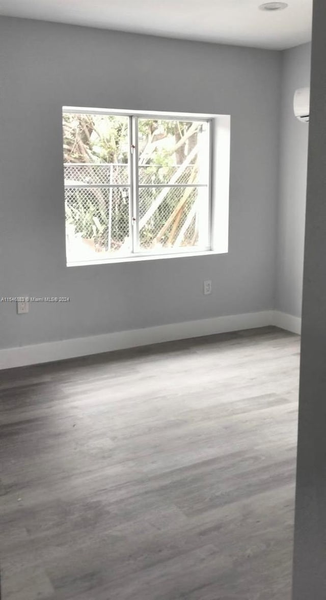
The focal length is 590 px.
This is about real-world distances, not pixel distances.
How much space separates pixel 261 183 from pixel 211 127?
25.6 inches

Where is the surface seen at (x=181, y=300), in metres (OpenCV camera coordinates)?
(0.15, 0.00, 4.93)

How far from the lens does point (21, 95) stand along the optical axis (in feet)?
13.1

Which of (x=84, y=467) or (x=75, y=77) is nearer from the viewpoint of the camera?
(x=84, y=467)

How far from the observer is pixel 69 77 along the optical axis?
4.14 m

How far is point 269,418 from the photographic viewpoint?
11.0ft

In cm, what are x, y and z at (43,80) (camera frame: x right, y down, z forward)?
(-82, -151, 406)

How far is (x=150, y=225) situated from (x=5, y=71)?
5.27ft

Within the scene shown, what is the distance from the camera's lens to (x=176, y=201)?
16.3 feet

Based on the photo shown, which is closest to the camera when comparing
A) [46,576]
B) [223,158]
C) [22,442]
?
[46,576]

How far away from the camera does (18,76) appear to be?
397cm

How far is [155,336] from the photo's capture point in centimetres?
483

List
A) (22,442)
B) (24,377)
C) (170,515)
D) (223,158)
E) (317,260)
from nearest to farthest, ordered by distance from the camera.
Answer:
(317,260) < (170,515) < (22,442) < (24,377) < (223,158)

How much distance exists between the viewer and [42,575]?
2027 mm

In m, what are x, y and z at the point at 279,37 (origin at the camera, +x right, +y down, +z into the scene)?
(0.89, -2.01, 4.53)

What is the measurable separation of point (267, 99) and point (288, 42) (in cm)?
50

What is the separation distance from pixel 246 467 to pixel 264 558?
2.25ft

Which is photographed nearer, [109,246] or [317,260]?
[317,260]

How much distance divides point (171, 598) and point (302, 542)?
744 mm

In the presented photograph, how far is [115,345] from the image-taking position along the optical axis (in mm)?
4656

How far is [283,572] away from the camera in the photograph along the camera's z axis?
6.72ft

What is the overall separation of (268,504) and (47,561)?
929 mm
